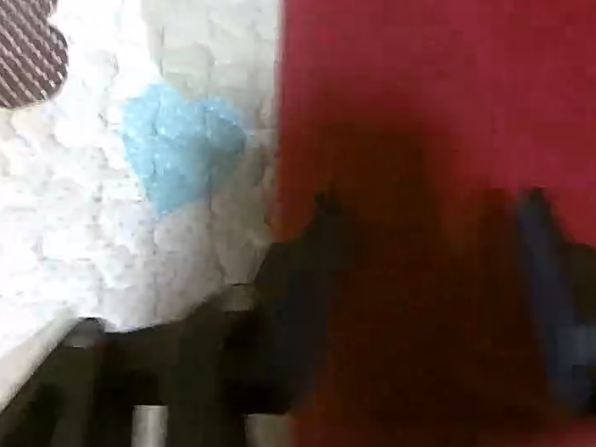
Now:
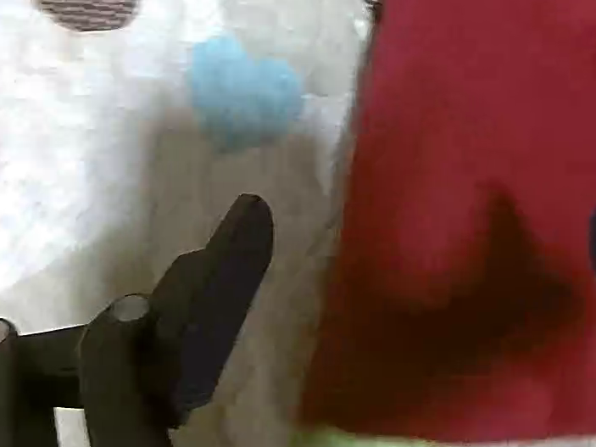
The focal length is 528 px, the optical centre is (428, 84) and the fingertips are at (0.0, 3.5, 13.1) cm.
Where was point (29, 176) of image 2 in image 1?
out of view
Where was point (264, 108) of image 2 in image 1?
[205, 154]
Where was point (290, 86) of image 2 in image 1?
[231, 125]
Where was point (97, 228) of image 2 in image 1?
[50, 310]
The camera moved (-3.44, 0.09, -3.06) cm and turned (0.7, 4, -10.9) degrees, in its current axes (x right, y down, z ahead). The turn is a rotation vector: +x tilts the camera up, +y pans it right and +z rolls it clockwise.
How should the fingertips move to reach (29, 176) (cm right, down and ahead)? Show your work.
In image 1: out of view, so can't triangulate
Depth by eye ≈ 14.5 cm
Right of the camera ≈ -14.1 cm
Down from the camera ≈ 3.3 cm
From the fingertips = (right, down, depth) − fingertips = (-14.1, 3.3, 14.5) − (0.0, 3.5, 13.1) = (-14.1, -0.2, 1.4) cm
Between the fingers? no
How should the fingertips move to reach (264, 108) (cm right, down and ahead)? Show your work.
In image 1: (205, 154)
Lens distortion: too large to triangulate
Depth by eye ≈ 21.4 cm
Right of the camera ≈ -6.8 cm
Down from the camera ≈ 1.0 cm
From the fingertips = (right, down, depth) − fingertips = (-6.8, 1.0, 21.4) − (0.0, 3.5, 13.1) = (-6.8, -2.5, 8.3) cm
Between the fingers? no
